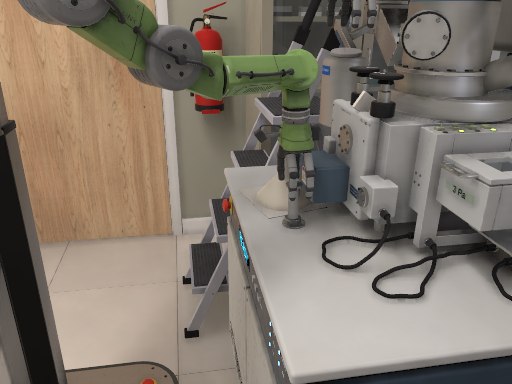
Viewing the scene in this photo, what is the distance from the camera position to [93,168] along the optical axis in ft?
7.664

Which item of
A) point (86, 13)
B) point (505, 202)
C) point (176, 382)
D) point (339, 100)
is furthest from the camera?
point (176, 382)

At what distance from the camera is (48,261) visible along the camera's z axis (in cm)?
228.0

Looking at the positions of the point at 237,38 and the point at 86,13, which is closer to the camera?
the point at 86,13

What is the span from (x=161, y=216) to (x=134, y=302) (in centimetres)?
65.4

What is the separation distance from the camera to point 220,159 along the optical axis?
2439mm

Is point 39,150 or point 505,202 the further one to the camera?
point 39,150

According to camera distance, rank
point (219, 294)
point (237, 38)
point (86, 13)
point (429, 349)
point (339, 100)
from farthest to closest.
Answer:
point (237, 38) > point (219, 294) > point (339, 100) > point (429, 349) > point (86, 13)

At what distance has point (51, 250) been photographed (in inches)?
93.92

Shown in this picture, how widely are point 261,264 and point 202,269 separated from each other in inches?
38.47

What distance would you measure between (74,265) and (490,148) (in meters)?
2.031

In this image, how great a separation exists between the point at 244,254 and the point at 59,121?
155.4 cm

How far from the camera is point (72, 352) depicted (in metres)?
1.672

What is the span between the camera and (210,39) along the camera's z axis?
203.2 centimetres

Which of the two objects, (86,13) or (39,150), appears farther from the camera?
(39,150)

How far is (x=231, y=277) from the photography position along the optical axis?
142.9 centimetres

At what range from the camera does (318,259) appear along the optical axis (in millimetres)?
893

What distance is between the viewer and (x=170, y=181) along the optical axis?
2.426m

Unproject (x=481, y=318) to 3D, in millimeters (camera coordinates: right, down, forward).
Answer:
(376, 211, 723)

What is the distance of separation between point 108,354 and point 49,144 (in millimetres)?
1163

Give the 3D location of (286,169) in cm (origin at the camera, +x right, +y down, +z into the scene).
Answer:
(7.9, -5.8, 112.8)

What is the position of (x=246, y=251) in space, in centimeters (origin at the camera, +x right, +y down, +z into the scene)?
(-2.4, 14.8, 108.0)

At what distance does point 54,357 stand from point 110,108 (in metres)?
1.457
